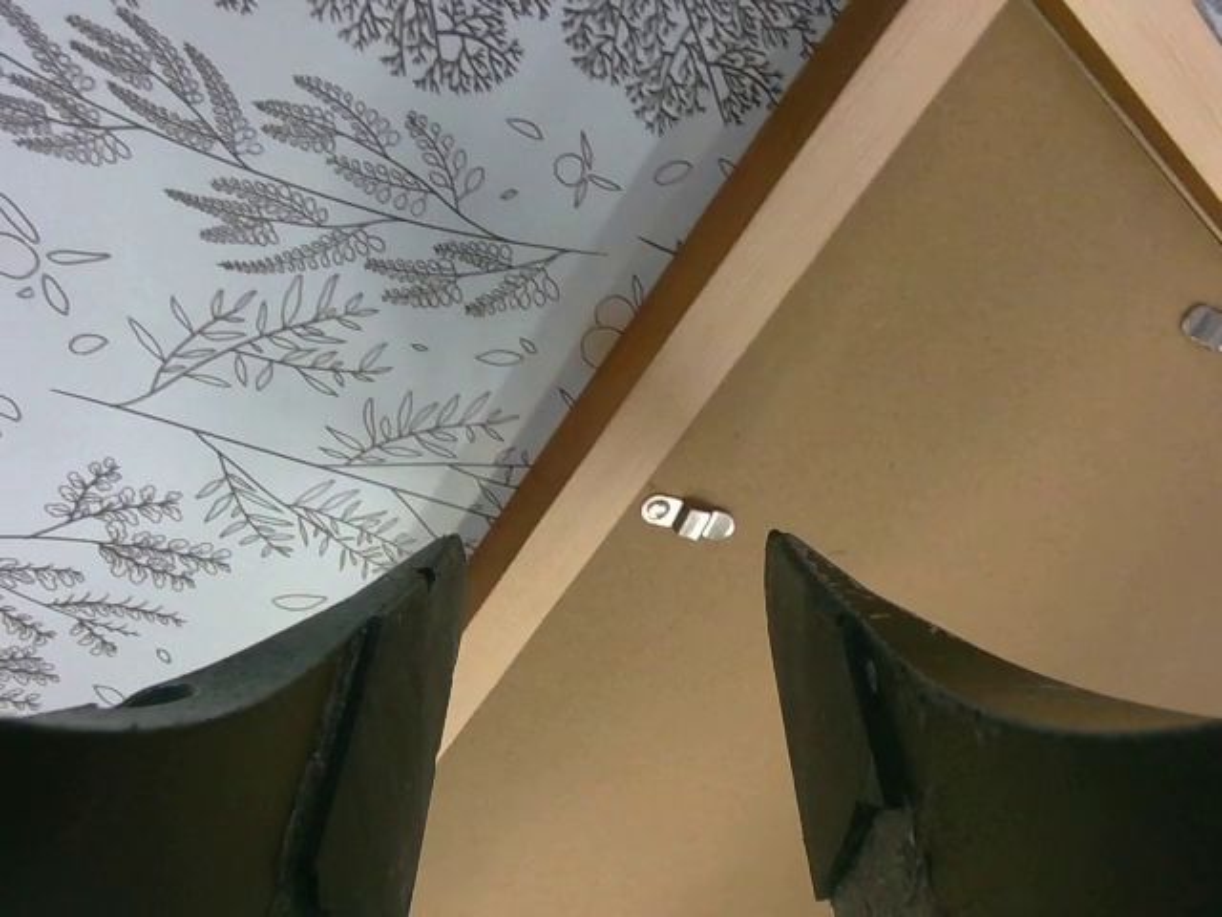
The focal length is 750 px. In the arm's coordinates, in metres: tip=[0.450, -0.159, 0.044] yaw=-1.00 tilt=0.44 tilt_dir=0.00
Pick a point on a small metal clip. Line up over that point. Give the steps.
Small metal clip: at (697, 524)
Where the gripper would land: (600, 531)
Error right in the image ≈ 0.026 m
Error up in the image ≈ -0.008 m
Image right, in the arm's axes = (cos(yaw), sin(yaw)) = (cos(-1.00), sin(-1.00)) = (0.540, -0.841)
Image up, in the arm's axes = (-sin(yaw), cos(yaw)) = (0.841, 0.540)
Move = error right · image right + error up · image up = 0.026 · (0.540, -0.841) + (-0.008) · (0.841, 0.540) = (0.007, -0.026) m
New position = tip + move = (0.450, -0.159) + (0.007, -0.026) = (0.457, -0.185) m
Distance to move = √(0.007² + (-0.026)²) = 0.027 m
Lined up before moving (within 0.02 m)? 0.027 ≥ 0.02, so no
